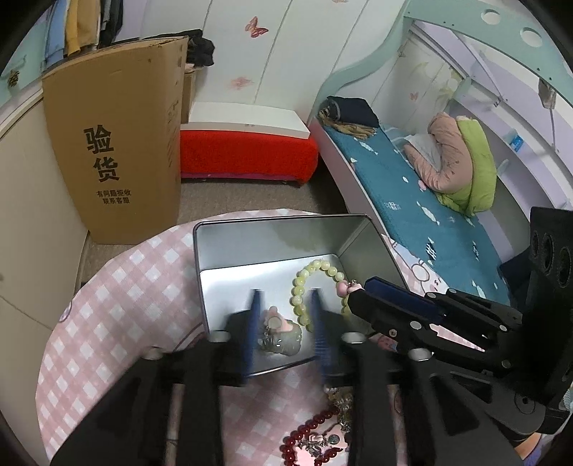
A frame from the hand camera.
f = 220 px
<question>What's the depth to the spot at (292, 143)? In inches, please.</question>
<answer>About 42.7 inches.</answer>
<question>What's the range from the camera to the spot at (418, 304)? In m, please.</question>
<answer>About 0.120 metres.</answer>
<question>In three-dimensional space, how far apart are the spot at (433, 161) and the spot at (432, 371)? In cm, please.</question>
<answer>About 147.0 centimetres.</answer>
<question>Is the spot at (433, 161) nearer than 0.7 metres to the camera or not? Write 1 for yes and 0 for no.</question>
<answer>0</answer>
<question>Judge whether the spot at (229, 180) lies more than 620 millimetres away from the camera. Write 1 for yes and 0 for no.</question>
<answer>1</answer>
